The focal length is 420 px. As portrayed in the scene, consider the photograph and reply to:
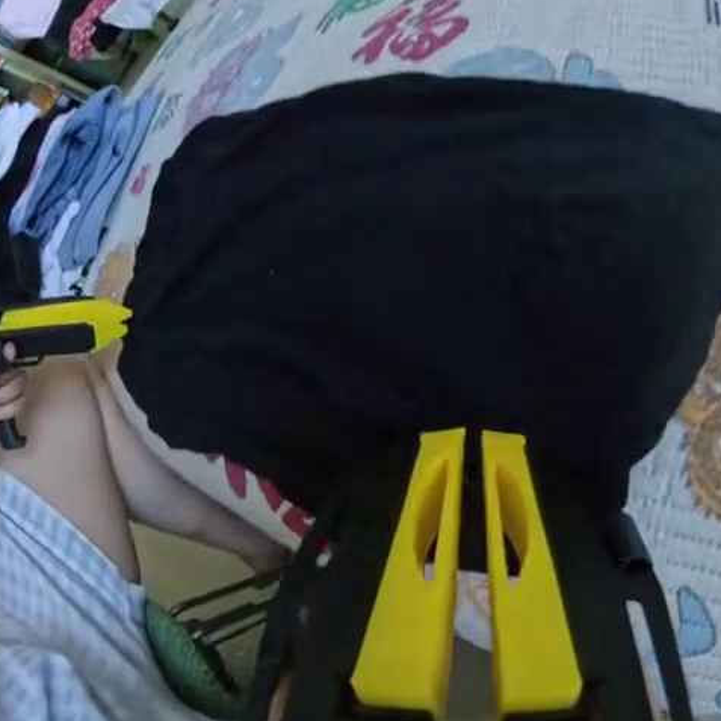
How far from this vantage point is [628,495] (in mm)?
154

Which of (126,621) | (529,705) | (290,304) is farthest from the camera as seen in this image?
(126,621)

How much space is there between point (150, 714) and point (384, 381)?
0.295 m

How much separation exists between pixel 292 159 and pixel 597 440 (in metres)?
0.266

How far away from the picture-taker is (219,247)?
0.318 metres

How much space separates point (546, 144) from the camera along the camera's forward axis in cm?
19.3

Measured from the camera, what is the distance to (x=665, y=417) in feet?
0.501

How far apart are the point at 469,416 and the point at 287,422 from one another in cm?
11.7

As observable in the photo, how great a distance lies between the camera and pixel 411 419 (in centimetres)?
21.3

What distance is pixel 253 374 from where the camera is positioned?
11.06 inches

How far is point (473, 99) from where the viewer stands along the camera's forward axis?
0.756ft

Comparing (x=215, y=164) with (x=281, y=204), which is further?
(x=215, y=164)

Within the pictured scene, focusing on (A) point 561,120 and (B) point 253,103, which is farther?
(B) point 253,103

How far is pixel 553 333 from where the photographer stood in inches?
6.99

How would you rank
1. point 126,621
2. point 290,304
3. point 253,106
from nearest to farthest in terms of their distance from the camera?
point 290,304, point 126,621, point 253,106

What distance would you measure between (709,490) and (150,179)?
64.8 centimetres

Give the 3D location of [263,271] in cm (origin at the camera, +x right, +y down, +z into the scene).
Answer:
(-6.6, -6.0, 28.7)

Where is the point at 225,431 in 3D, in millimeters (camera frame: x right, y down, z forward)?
(-97, 47, 298)

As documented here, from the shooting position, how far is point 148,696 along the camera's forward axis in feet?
0.812

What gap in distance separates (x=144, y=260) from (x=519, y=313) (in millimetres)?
355

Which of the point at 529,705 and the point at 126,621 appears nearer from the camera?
the point at 529,705

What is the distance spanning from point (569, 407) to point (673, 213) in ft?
0.340

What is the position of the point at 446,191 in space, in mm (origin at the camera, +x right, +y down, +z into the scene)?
(42, -91, 217)
